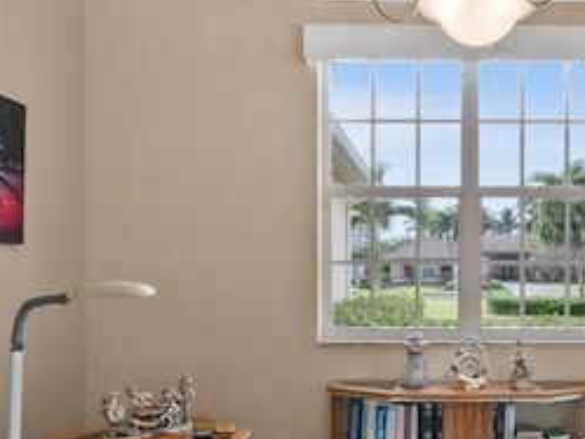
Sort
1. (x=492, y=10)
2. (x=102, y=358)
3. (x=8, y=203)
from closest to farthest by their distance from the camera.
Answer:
(x=492, y=10) → (x=8, y=203) → (x=102, y=358)

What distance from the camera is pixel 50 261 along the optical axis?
364 centimetres

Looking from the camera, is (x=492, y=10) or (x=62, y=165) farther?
(x=62, y=165)

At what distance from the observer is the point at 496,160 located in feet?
12.1

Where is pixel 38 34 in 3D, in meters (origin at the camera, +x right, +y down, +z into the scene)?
(-1.16, -0.88, 3.62)

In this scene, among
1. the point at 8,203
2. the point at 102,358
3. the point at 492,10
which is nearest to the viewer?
the point at 492,10

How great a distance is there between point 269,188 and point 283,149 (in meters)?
0.24

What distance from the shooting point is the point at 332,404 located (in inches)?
138

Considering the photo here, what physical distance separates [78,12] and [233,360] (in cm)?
206

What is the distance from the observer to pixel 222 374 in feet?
12.4

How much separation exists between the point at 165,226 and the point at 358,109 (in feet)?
4.17

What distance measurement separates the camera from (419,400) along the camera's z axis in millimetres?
3143

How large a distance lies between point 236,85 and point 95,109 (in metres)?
0.78

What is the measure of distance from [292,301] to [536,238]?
4.76 ft

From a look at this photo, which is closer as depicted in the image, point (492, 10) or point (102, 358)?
point (492, 10)

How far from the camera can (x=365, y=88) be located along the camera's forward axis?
3863mm

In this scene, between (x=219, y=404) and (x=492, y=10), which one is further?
(x=219, y=404)

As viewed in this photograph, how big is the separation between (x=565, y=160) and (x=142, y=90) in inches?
95.2

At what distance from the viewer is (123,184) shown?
397 cm

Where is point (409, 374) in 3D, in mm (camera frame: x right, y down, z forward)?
(633, 828, 3384)

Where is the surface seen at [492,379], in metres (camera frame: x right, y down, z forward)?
(1.12, 0.89, 3.46)

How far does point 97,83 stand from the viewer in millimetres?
4025

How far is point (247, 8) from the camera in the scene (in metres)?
3.90
